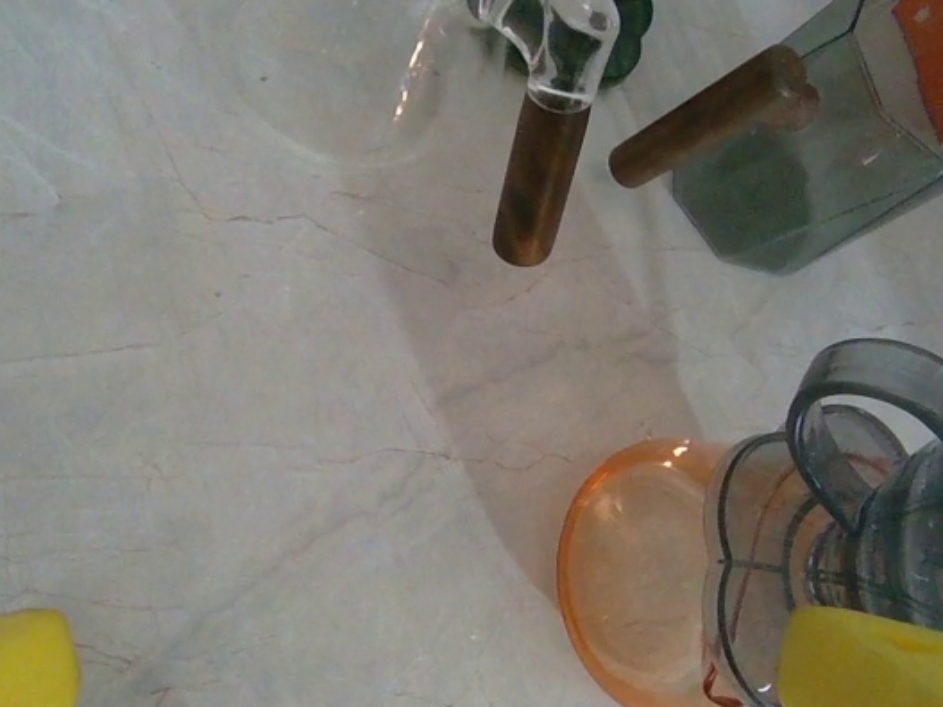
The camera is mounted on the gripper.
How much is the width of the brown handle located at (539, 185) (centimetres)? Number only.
2.2
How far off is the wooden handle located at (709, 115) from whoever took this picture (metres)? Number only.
0.248
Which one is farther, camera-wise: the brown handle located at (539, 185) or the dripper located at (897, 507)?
brown handle
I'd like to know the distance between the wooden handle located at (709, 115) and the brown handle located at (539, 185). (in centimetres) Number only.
7.8
